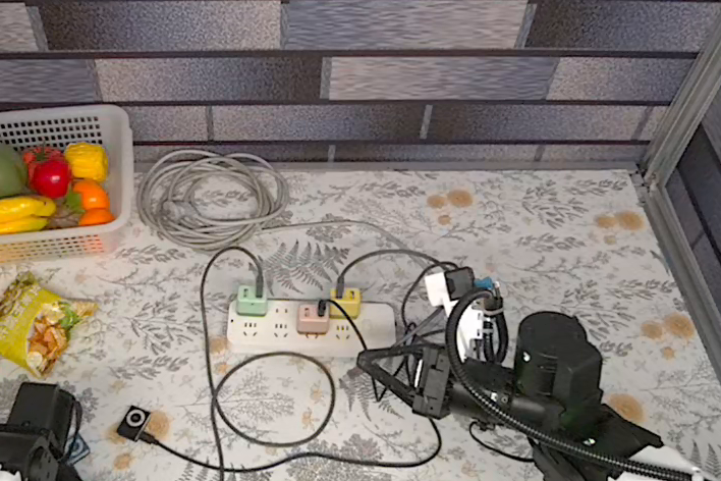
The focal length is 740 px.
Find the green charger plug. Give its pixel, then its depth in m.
(248, 305), 0.989 m
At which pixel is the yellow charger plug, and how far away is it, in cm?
(351, 300), 98.3 cm
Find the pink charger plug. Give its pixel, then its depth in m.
(312, 325), 0.987 m
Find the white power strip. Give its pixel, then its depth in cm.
(277, 329), 100.2 cm
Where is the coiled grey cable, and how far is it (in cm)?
(206, 201), 119.4 cm
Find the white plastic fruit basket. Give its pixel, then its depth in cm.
(109, 127), 118.0 cm
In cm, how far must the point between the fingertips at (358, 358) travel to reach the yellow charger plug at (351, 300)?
21.6
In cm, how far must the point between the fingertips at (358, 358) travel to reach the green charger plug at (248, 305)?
25.1
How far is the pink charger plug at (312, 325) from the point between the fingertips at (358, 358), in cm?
21.8
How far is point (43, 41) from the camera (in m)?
1.091
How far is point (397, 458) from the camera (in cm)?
92.2
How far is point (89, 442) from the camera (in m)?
0.932
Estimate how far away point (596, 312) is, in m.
1.056
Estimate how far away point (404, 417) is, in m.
0.957
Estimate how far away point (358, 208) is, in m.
1.180
